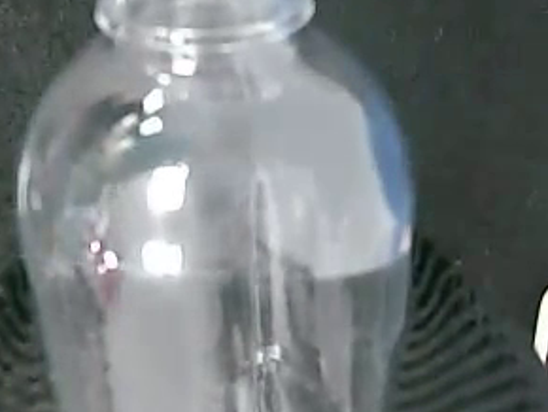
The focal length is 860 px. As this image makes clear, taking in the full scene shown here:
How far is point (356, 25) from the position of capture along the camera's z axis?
0.702 ft

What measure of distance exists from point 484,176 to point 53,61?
0.384 feet

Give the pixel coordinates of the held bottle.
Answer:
[218,172]

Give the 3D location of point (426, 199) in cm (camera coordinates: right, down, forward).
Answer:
(4.1, -0.2, 23.3)

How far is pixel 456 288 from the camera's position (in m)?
0.12

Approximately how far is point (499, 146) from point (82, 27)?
114 mm

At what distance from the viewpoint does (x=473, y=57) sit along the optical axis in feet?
0.73

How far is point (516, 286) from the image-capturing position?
246 millimetres

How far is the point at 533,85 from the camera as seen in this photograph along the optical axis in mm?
227

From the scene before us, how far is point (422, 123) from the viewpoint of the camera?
226mm

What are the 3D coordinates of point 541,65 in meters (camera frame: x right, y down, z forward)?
(0.071, -0.037, 0.226)

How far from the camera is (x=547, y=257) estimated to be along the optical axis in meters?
0.24

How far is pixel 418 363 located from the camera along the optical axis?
0.339ft
